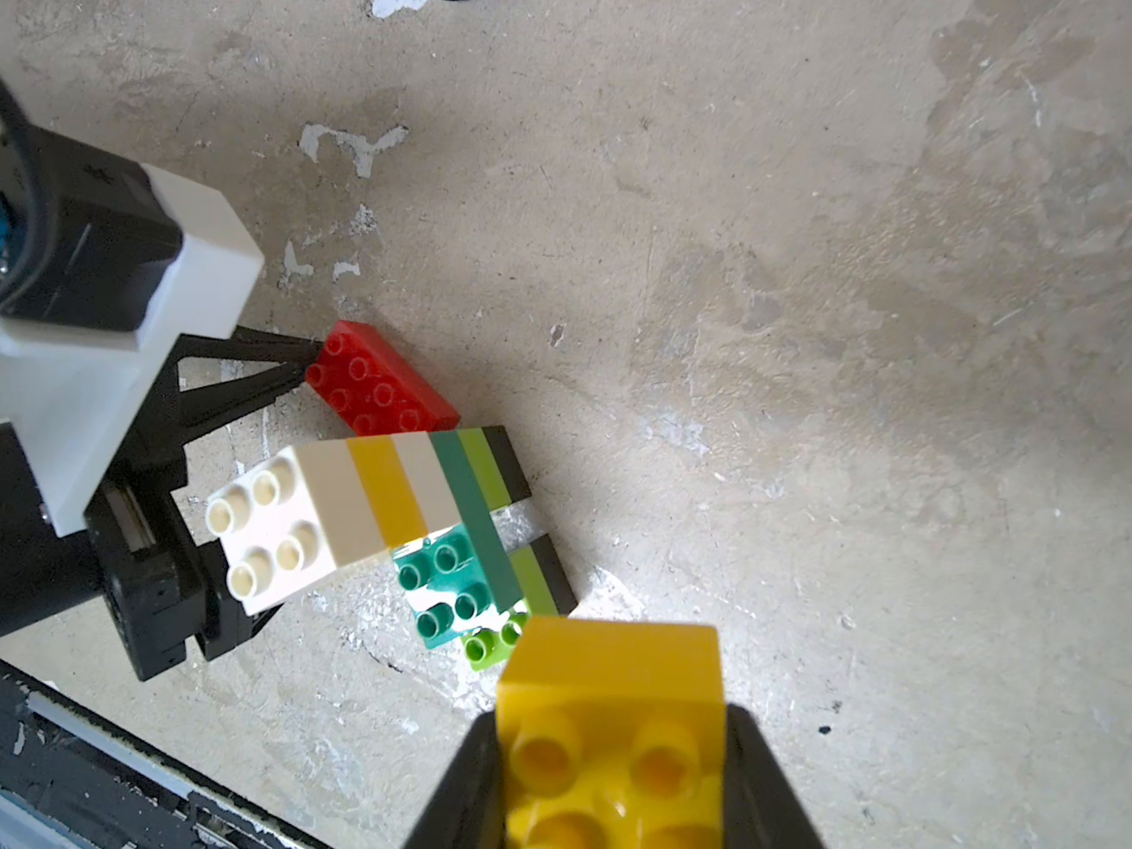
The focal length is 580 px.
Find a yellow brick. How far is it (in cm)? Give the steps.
Pixel: (610, 691)
Opposite edges: (504, 765), (722, 770)
Apparent size = √((722 − 504)² + (770 − 765)²) = 218 px
True size ≈ 2.9 cm
Depth = focal length × true size ÷ apparent size = 580 × 2.9 ÷ 218 = 7.7 cm
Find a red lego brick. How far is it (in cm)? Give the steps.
Pixel: (363, 378)
Opposite edges: (347, 424), (406, 364)
Apparent size = √((406 − 347)² + (424 − 364)²) = 84 px
True size ≈ 3.6 cm
Depth = focal length × true size ÷ apparent size = 580 × 3.6 ÷ 84 = 24.9 cm
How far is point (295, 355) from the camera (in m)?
0.252
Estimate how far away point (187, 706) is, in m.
0.311
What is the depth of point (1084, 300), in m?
0.195
